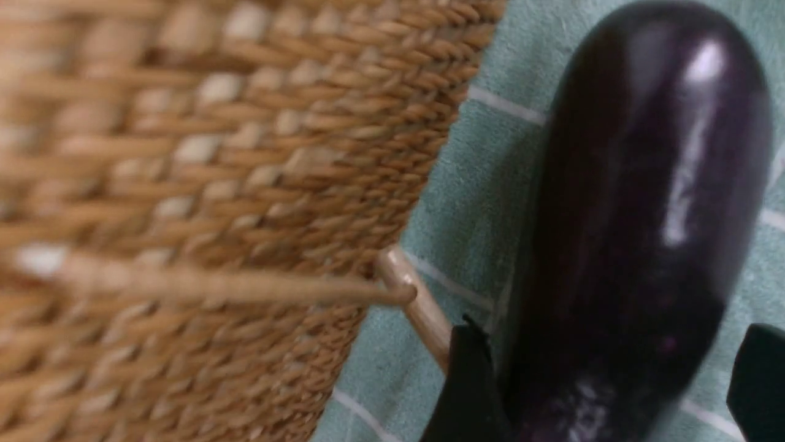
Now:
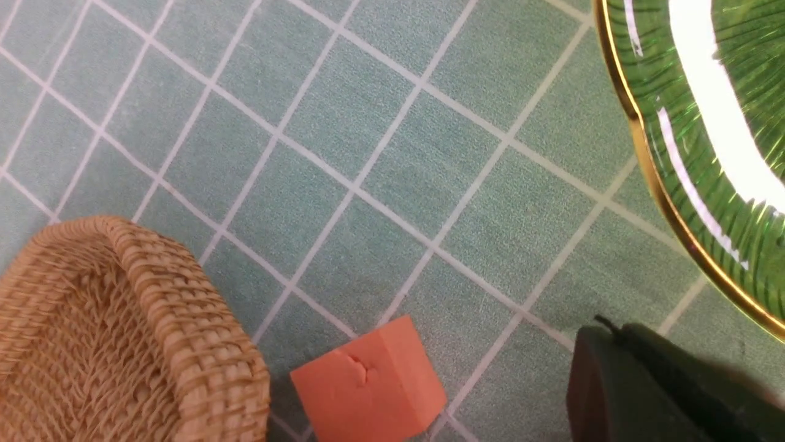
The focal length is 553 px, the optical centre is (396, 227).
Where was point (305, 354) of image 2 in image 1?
out of view
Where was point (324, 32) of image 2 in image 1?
out of view
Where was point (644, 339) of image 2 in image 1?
on the gripper
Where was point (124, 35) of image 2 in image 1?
out of view
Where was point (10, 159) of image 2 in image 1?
out of view
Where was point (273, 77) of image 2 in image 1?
out of view
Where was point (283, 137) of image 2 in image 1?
out of view
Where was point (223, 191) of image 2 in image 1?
out of view
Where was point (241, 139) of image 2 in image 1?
out of view
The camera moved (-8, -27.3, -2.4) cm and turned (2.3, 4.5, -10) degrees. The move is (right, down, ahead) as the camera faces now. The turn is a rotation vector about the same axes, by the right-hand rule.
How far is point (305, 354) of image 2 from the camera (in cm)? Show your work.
Same point in image 1: out of view, so can't triangulate
Depth ≈ 23.3 cm
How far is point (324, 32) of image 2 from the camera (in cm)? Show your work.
Same point in image 1: out of view, so can't triangulate
Depth ≈ 23.9 cm
